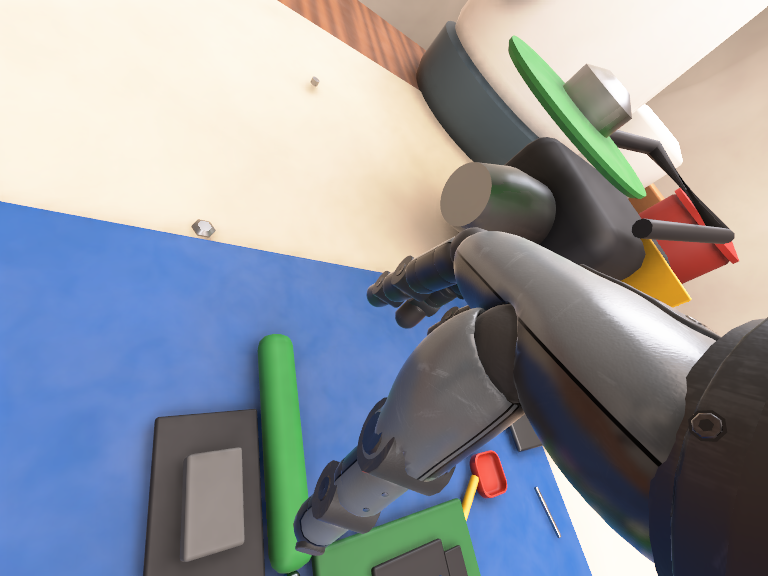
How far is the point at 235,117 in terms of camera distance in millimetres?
421

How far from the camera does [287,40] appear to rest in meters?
0.587

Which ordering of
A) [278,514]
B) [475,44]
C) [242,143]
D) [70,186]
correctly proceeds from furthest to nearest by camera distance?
[475,44], [242,143], [70,186], [278,514]

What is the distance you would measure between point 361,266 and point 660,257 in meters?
0.403

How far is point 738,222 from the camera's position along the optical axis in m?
1.467

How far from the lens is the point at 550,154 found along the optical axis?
0.492 meters

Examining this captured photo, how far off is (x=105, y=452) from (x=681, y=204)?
1.380 m

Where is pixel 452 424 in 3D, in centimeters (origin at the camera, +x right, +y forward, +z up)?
(1.7, 8.7, -3.4)

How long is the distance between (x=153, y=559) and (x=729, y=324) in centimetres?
199.1

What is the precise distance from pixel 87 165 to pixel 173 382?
7.91 inches

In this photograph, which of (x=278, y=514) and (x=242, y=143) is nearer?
(x=278, y=514)

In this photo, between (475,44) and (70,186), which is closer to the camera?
(70,186)

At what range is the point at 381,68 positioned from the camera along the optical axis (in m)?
0.775

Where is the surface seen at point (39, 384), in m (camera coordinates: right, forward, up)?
(-0.187, 0.192, -0.052)

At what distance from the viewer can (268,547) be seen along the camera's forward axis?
21.1 cm

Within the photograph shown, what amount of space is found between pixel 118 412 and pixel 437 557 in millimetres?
238

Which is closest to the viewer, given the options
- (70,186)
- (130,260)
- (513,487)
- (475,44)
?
(130,260)

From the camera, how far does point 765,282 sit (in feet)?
4.546

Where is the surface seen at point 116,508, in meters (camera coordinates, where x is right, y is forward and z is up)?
(-0.141, 0.187, -0.116)

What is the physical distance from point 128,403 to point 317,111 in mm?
469

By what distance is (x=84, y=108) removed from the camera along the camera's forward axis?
31.2 cm

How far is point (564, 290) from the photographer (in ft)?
0.251

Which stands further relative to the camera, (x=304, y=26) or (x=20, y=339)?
(x=304, y=26)
